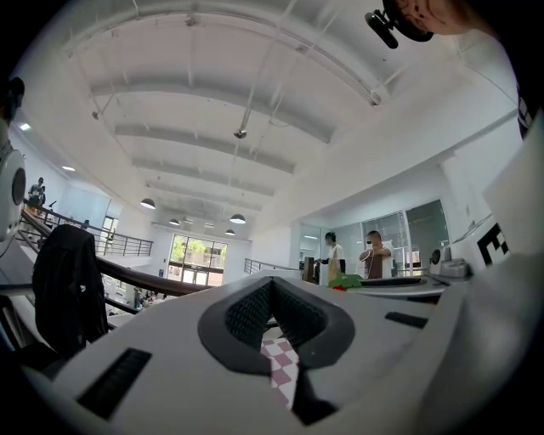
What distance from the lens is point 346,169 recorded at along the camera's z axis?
193.5 centimetres

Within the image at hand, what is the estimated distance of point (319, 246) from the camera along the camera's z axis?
4.246 m

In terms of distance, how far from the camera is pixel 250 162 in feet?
11.387

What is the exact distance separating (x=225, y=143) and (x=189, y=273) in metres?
6.497

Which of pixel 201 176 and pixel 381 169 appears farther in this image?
pixel 201 176

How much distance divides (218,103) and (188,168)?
2951 mm

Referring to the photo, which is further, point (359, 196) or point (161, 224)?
point (161, 224)

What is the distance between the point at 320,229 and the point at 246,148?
11.698ft

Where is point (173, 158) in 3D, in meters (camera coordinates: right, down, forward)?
(-3.150, -1.863, 3.331)

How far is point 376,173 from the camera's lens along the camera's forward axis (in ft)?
4.602

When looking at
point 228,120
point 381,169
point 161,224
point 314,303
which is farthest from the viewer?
point 161,224

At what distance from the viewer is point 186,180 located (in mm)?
4235

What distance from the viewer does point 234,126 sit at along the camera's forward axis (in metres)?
2.471

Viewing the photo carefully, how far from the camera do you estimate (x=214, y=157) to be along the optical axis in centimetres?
337.5

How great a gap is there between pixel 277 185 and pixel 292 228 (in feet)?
5.490

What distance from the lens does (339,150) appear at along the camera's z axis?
213.3 centimetres

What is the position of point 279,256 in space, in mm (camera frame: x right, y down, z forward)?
(231, 1274, 3980)

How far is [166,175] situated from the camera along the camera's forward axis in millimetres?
3862

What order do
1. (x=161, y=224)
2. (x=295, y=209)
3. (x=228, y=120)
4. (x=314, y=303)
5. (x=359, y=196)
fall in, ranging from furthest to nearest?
(x=161, y=224)
(x=295, y=209)
(x=228, y=120)
(x=359, y=196)
(x=314, y=303)

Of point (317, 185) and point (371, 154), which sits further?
point (317, 185)

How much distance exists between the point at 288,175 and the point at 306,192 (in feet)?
3.844

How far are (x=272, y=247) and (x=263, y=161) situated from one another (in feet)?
9.453

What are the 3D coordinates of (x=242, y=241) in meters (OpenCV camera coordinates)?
(-1.602, 1.395, 6.848)
